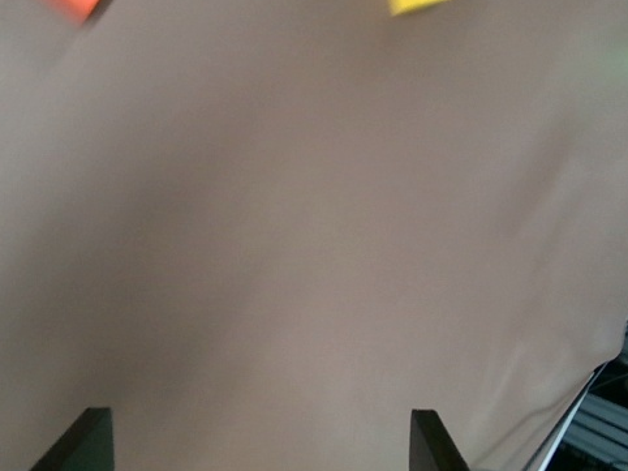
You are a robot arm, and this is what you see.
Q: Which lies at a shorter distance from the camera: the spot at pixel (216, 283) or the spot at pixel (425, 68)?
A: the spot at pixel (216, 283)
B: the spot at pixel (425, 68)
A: A: the spot at pixel (216, 283)
